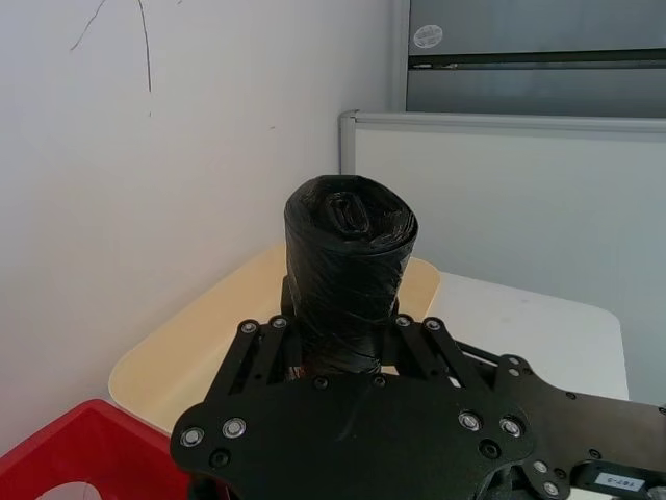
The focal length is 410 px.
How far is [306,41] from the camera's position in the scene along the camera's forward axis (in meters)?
0.588

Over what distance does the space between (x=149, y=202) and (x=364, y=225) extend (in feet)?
1.152

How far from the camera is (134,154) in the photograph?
39.2 cm

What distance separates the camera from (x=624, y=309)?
0.713 metres

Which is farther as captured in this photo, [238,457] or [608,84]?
[608,84]

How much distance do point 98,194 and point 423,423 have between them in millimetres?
370

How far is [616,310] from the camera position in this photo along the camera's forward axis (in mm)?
721

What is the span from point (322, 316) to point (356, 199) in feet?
0.140

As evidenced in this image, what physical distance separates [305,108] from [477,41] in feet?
2.113

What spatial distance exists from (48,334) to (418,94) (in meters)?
1.024

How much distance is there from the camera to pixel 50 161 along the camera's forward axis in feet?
1.076

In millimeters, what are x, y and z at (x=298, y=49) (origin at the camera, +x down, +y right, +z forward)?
(-285, -48, 575)

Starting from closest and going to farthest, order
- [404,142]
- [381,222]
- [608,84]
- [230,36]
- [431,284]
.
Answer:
[381,222] → [230,36] → [431,284] → [404,142] → [608,84]

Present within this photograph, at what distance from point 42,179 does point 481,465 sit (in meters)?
0.371

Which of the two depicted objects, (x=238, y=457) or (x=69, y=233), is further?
(x=69, y=233)

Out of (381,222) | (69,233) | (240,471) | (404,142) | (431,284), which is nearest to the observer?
(240,471)

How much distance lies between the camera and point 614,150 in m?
0.635

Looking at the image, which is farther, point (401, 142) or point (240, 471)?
point (401, 142)

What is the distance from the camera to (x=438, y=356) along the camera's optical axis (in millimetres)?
145

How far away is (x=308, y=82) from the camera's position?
0.616 metres

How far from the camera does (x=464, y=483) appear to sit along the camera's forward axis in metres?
0.089

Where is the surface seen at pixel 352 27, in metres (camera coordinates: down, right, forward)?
(-0.384, 0.035, 0.697)

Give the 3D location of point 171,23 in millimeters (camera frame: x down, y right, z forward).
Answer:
(-219, -154, 389)
